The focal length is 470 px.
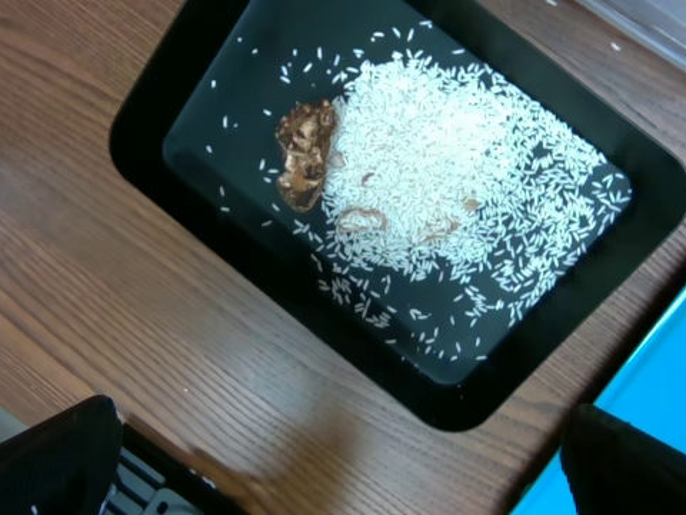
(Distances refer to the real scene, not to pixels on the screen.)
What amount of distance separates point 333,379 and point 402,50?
8.20 inches

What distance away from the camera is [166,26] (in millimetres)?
289

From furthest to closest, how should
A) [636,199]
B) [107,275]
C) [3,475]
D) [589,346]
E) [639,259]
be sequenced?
[107,275] → [589,346] → [636,199] → [639,259] → [3,475]

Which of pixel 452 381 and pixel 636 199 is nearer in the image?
pixel 636 199

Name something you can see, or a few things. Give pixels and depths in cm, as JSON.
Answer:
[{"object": "brown food scrap", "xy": [306, 150], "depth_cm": 26.0}]

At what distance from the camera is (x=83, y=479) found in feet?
0.272

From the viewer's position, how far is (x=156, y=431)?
0.340 m

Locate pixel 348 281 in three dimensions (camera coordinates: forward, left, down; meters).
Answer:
(0.293, -0.003, 0.015)

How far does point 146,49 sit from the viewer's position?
0.293 m

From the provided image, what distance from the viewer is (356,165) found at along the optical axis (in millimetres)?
278

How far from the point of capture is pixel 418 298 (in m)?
0.288

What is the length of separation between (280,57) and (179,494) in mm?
295

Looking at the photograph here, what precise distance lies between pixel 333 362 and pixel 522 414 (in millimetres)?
124

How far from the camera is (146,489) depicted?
0.323 meters

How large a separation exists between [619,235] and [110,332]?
336 mm

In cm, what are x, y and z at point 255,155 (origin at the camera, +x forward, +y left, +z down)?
(29.0, 5.5, -6.4)

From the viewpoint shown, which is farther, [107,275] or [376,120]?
[107,275]

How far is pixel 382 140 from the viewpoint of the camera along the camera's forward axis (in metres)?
0.274
